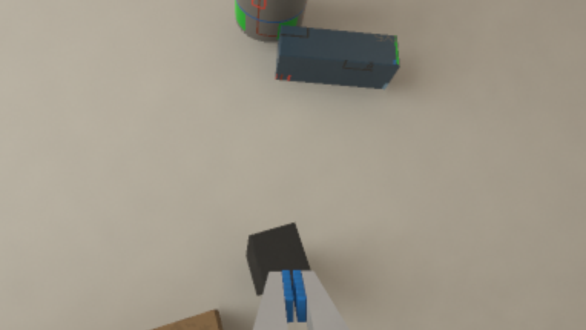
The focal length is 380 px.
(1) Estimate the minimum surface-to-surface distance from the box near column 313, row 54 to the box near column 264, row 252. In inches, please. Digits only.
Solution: 4.7
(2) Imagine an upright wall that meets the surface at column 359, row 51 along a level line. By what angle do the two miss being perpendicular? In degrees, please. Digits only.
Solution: 0
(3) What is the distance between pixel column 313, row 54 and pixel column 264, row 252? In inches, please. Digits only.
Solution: 5.7
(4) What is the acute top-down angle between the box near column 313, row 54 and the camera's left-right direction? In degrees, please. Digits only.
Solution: 2
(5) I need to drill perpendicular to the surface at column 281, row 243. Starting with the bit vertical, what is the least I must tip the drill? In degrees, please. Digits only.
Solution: 0
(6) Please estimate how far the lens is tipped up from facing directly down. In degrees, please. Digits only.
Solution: 23
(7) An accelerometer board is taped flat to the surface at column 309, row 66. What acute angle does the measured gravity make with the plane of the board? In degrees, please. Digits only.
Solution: 0
